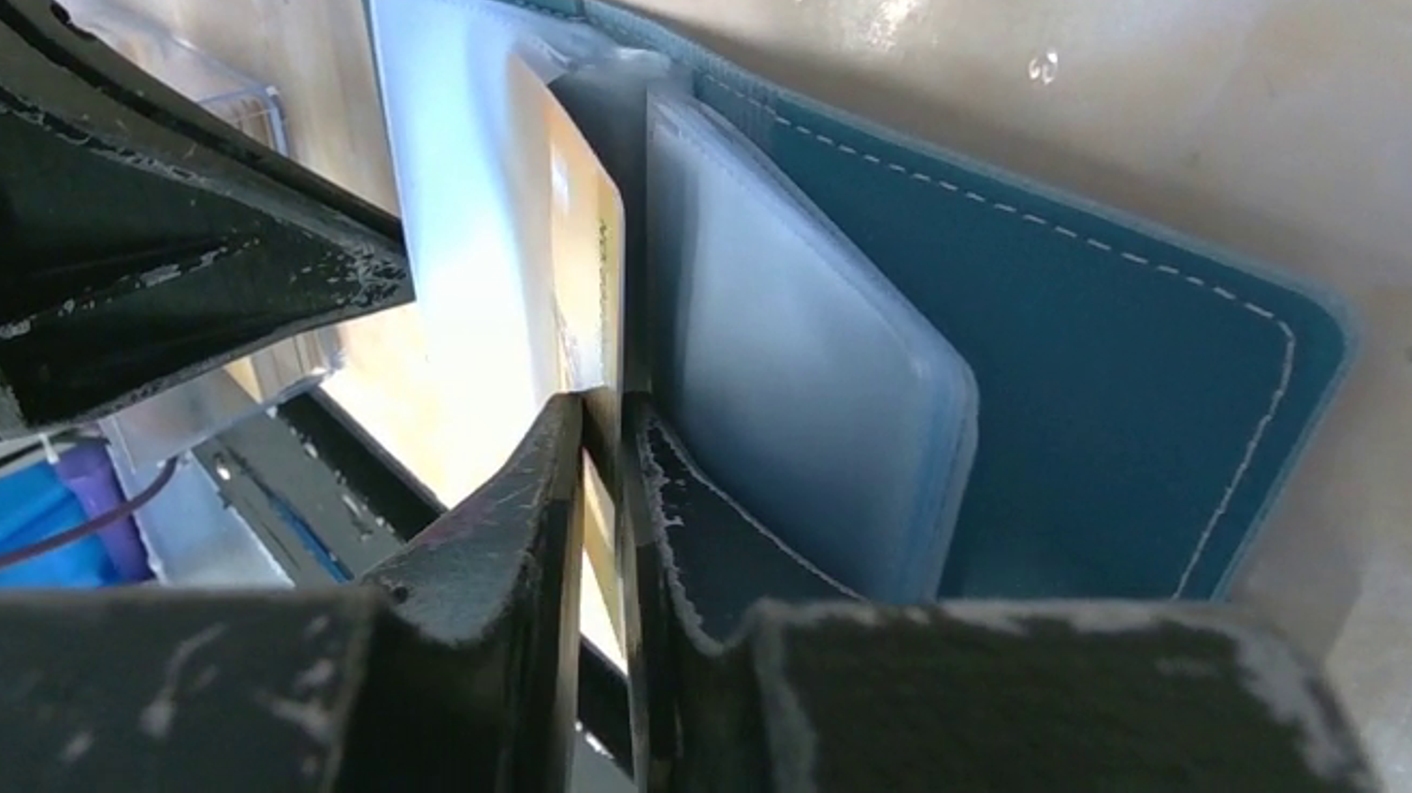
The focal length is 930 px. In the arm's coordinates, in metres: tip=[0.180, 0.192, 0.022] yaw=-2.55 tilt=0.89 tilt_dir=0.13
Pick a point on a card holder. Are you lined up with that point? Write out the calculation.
Card holder: at (1157, 357)
Where the gripper would land if it went straight down: (661, 381)
Error right in the picture ≈ 0.070 m
Error up in the picture ≈ 0.041 m
Picture right, in the arm's axes = (cos(yaw), sin(yaw)) = (cos(-2.55), sin(-2.55)) = (-0.830, -0.558)
Picture up, in the arm's axes = (-sin(yaw), cos(yaw)) = (0.558, -0.830)
Move = error right × picture right + error up × picture up = 0.070 × (-0.830, -0.558) + 0.041 × (0.558, -0.830) = (-0.035, -0.073) m
Target = tip + move = (0.180, 0.192) + (-0.035, -0.073) = (0.145, 0.119) m
Distance to move = √((-0.035)² + (-0.073)²) = 0.081 m
Lined up (within 0.02 m)? 0.081 ≥ 0.02, so no
